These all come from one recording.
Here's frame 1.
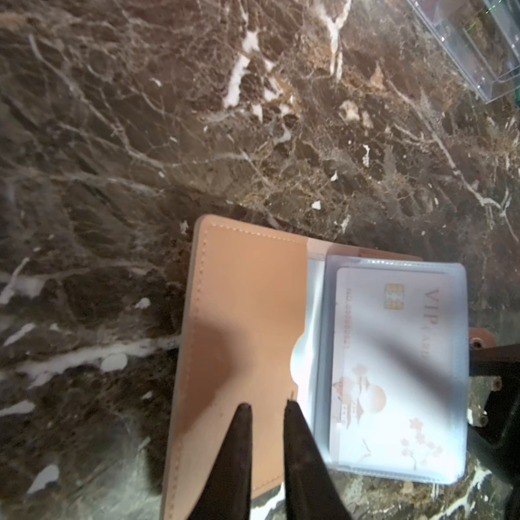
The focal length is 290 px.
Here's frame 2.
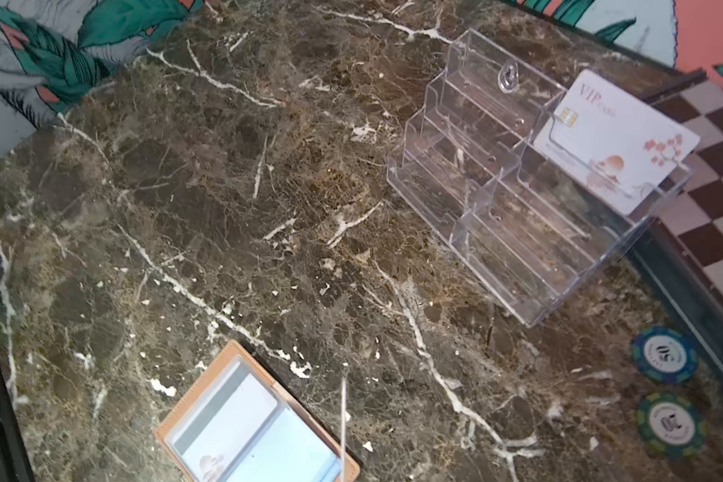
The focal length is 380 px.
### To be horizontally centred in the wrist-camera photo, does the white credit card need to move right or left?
right

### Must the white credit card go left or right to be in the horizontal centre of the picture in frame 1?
left

